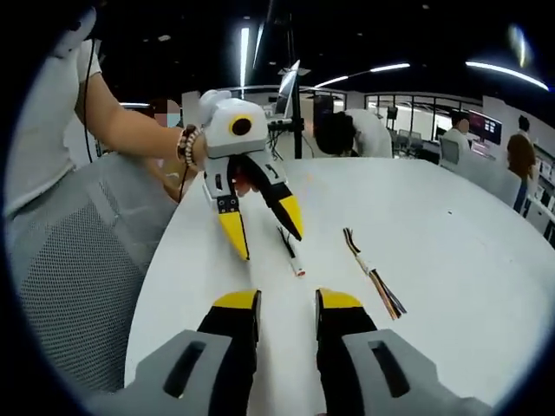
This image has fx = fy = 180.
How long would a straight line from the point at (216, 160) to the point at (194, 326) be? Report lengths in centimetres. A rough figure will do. 19 centimetres
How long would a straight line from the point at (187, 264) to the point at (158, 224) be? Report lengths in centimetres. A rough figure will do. 15 centimetres
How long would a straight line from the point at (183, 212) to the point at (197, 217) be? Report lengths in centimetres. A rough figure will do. 5 centimetres
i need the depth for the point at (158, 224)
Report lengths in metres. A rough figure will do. The depth is 0.29 metres.
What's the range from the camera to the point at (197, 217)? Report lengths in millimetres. That's 316 millimetres.
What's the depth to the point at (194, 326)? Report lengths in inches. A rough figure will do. It's about 5 inches away.
